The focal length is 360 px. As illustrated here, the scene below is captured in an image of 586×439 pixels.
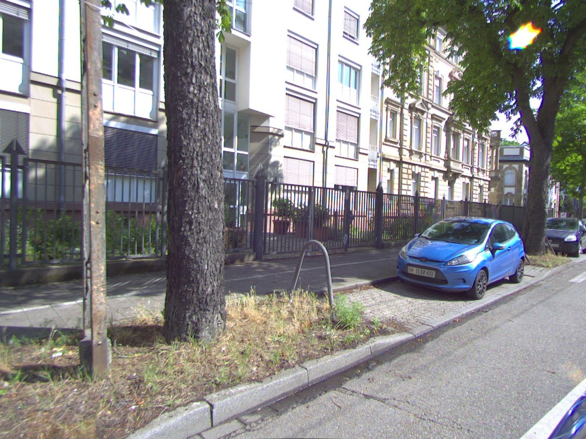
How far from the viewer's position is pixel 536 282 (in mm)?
8481

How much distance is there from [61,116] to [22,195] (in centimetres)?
254

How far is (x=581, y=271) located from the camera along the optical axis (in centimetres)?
1013

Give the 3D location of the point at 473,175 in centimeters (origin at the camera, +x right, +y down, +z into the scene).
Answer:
(1652, -386, 3288)

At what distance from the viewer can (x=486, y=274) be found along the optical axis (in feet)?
22.3

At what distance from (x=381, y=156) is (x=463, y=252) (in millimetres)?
17020

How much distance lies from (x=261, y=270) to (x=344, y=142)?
14454mm

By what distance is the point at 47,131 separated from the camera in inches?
437

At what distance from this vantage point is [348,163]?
68.1 ft

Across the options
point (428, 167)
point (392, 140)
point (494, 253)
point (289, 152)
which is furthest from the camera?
point (428, 167)

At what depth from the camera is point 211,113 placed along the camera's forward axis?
3.56m

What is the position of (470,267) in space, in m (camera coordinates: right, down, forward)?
(3.22, 0.84, 6.53)

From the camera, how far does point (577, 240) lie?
13.7 metres

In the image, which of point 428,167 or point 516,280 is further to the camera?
point 428,167

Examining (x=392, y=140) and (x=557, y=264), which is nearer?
(x=557, y=264)

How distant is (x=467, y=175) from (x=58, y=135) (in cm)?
3094

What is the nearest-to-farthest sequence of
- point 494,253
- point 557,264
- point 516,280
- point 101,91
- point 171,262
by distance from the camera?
1. point 101,91
2. point 171,262
3. point 494,253
4. point 516,280
5. point 557,264

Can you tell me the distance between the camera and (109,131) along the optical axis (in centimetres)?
281

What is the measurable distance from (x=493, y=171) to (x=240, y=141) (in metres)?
30.1

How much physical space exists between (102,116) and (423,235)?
6.63 metres

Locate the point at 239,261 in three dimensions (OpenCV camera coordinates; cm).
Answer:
(-127, 97, 876)

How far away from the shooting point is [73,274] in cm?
644

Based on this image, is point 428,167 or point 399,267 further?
point 428,167
